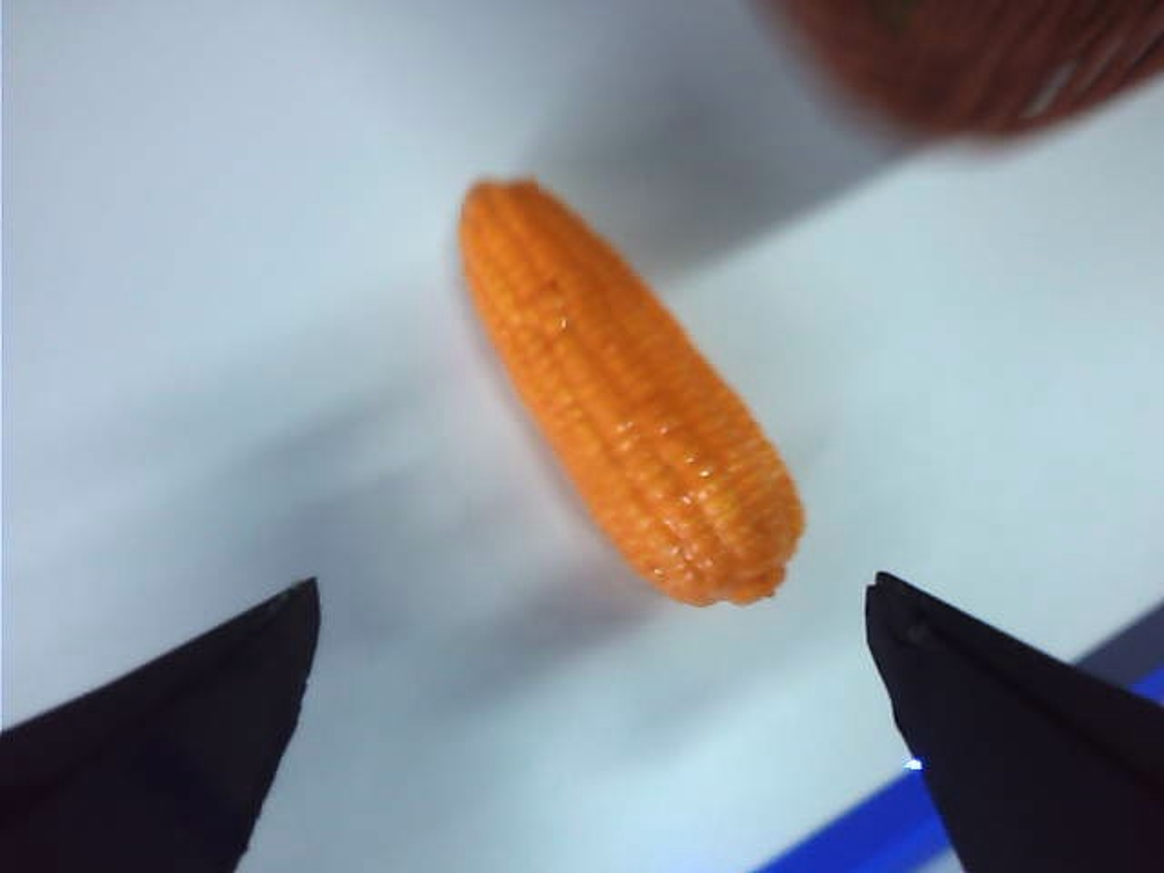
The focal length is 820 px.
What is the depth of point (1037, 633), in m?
0.259
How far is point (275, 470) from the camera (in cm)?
24.6
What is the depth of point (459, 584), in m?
0.245
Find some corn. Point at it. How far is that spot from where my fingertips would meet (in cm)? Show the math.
Where the fingertips would meet: pixel (595, 604), depth ≈ 13.3 cm
Corn: pixel (630, 419), depth ≈ 19.9 cm
Ahead = object depth − fingertip depth = 19.9 − 13.3 = 6.6 cm
Right of the fingertips ≈ 0.8 cm
Down from the fingertips ≈ -3.1 cm
Distance = √(ahead² + right² + down²) = √(6.6² + 0.8² + (-3.1)²) = 7.3 cm
